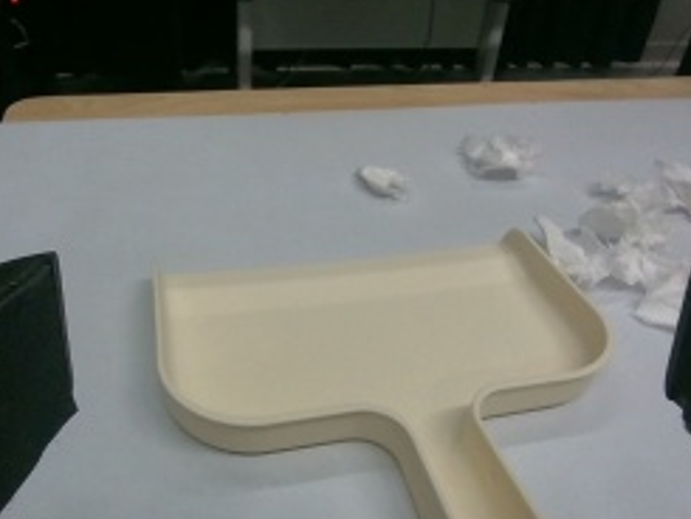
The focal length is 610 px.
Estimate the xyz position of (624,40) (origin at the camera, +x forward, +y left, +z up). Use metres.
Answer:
(2.489, -1.111, 0.874)

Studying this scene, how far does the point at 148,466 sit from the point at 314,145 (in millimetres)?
248

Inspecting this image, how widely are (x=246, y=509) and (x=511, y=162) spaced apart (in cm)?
26.7

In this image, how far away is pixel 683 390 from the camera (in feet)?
0.279

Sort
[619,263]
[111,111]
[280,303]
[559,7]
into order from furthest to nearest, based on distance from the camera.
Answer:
[559,7], [111,111], [619,263], [280,303]

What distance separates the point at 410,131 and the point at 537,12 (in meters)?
2.147

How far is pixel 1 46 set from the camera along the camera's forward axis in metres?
1.299

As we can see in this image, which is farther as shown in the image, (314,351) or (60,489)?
(314,351)

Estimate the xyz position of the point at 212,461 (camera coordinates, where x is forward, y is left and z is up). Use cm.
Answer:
(19.8, 4.4, -6.6)

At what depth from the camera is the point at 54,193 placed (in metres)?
0.317

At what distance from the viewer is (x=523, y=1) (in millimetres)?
2248

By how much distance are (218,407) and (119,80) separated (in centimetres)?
182.7

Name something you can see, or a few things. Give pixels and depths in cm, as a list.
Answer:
- cream plastic dustpan (387, 345): 24.8 cm

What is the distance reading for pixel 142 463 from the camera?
7.62 inches

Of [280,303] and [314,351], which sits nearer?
[314,351]

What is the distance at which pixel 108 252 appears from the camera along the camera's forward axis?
0.923 feet

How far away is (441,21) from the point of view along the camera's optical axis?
1.835 m

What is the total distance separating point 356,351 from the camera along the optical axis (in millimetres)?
243
